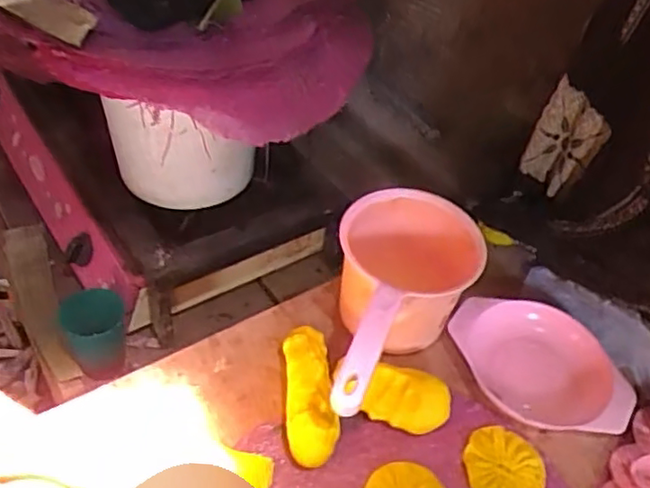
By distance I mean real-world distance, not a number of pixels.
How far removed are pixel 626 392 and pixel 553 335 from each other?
0.088m

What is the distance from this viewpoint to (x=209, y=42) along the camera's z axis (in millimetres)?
670

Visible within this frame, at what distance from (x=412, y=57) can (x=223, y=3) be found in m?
0.537

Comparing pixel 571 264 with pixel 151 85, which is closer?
pixel 151 85

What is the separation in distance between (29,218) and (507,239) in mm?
760

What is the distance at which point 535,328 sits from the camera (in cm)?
70.1

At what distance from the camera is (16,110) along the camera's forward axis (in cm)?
110.5

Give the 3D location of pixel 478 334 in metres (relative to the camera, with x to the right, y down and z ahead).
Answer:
(0.162, 0.095, 0.681)

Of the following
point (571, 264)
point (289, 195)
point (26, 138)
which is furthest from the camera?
point (26, 138)

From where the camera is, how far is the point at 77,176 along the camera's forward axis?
962 mm

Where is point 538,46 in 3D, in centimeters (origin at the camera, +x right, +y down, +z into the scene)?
(31.2, -28.9, 94.7)

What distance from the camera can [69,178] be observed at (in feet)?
3.200

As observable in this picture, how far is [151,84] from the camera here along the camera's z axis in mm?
617

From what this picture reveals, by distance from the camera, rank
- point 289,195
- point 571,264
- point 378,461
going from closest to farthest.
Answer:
point 378,461
point 571,264
point 289,195

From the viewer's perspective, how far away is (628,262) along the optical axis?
0.742 meters

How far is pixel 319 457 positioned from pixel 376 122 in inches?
27.77

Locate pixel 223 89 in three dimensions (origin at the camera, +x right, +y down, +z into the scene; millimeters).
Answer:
(-102, -156, 653)

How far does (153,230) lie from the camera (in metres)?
0.843

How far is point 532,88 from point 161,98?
2.041 feet

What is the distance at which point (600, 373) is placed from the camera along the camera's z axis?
2.209 ft

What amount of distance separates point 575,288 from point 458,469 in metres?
0.293

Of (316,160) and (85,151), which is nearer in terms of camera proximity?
(85,151)
